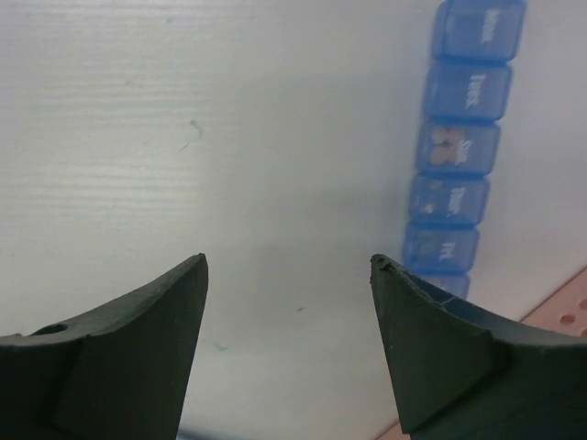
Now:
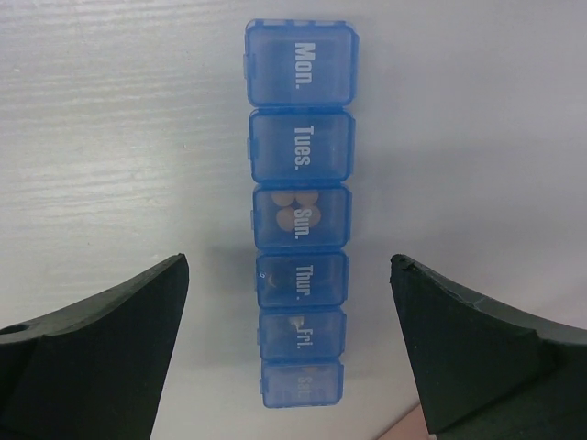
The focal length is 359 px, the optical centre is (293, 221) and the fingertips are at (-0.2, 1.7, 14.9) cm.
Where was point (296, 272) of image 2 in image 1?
[450, 194]
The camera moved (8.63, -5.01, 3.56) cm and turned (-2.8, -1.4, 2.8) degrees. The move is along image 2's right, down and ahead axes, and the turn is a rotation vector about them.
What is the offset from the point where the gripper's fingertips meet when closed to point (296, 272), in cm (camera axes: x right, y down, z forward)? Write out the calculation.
Match in image 1: (450, 194)
Lens distortion: small
Without the rotation = (450, 194) rotated by (2.8, 1.4, -2.8) degrees = (459, 168)
Shift in x = 459 - 296 = 163 px
Pixels from centre = 459 - 293 = 166 px
Depth = (focal length * move right - pixels from centre * move ahead) / shift = (359 * 8.63 - 166 * 3.56) / 163 = (3098.17 - 590.96) / 163 = 2507.21 / 163 = 15.4 cm
Right of the camera = (x - centre x) * depth / focal length = (296 - 293) * 15.4 / 359 = 0.1 cm
Down from the camera = (y - centre y) * depth / focal length = (272 - 221) * 15.4 / 359 = 2.2 cm
Offset = (right, down, depth) - fingertips = (0.1, 2.2, 15.4) - (-0.2, 1.7, 14.9) = (0.3, 0.5, 0.5) cm
Is that point where the fingertips would close? yes
